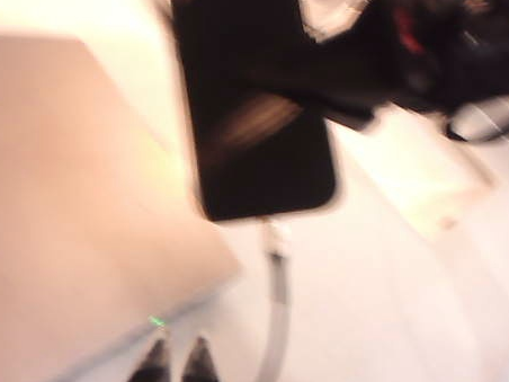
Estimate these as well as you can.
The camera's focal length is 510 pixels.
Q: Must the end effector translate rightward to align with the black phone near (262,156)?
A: yes
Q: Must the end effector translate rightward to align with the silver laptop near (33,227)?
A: no
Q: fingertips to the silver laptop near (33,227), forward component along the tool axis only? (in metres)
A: The silver laptop near (33,227) is 0.158 metres ahead.
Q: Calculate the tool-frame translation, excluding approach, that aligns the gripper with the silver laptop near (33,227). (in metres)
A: It's 0.098 metres to the left and 0.091 metres down in the gripper's frame.
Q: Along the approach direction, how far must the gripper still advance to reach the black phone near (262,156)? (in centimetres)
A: Looks like 17.7 centimetres.
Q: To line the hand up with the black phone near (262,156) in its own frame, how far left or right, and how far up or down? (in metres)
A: The sideways and vertical offset from the gripper's axis to the black phone near (262,156) is 0.026 metres to the right and 0.057 metres down.
